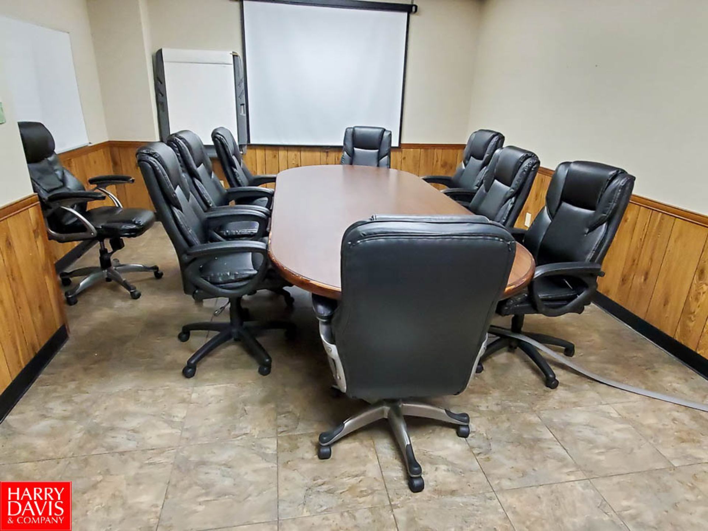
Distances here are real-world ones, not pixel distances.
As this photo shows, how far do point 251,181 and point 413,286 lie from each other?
9.16 ft

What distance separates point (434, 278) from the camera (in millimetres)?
1142

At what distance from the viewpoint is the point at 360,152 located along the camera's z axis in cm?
411

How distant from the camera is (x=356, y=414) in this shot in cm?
172

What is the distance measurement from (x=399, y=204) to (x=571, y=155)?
1.69 meters

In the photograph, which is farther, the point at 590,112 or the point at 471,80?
the point at 471,80

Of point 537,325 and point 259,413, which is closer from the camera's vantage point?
point 259,413

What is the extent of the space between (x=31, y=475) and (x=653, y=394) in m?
2.61

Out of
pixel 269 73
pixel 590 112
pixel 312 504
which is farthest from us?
pixel 269 73

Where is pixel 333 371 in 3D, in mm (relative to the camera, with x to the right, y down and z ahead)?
(-72, 364, 1476)

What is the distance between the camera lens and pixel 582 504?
1476mm

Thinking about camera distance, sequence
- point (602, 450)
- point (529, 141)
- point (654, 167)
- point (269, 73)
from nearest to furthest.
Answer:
point (602, 450), point (654, 167), point (529, 141), point (269, 73)

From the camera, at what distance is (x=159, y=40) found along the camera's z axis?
418cm

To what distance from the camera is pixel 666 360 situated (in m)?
2.34

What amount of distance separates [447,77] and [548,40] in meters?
1.43

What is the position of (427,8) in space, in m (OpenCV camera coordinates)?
(0.77, -2.68, 4.47)

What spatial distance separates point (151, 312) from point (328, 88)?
311 centimetres

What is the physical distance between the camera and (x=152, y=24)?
13.5ft

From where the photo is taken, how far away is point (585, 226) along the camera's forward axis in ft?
6.41

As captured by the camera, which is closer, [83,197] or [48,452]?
[48,452]

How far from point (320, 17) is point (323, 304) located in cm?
396

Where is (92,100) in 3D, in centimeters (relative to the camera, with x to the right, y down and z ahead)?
(-238, -150, 389)

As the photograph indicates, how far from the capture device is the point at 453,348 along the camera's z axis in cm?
134
